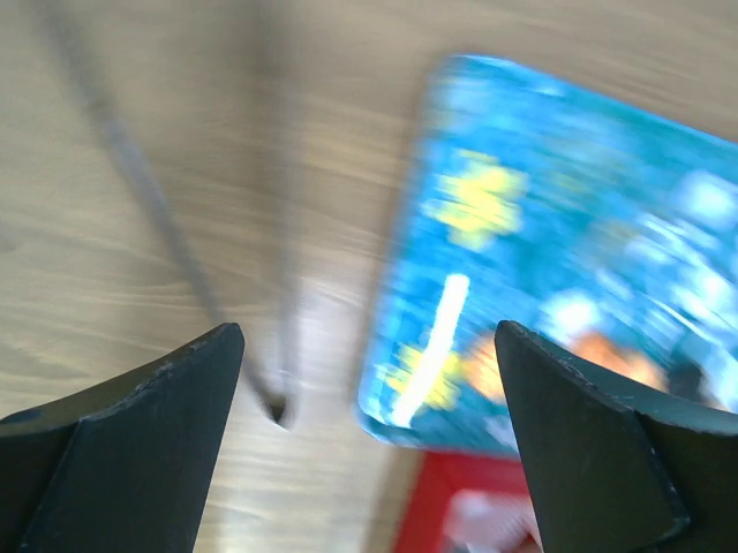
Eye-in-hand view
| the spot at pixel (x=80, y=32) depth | 25.2 centimetres. |
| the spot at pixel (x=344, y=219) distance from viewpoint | 30.2 centimetres. |
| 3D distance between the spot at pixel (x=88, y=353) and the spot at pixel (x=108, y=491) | 25.0 centimetres. |
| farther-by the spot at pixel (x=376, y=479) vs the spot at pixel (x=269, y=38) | 7.3 centimetres. |
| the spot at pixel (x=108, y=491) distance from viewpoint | 7.7 centimetres. |
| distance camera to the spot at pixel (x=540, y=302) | 33.7 centimetres. |
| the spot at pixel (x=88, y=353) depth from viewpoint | 28.6 centimetres. |
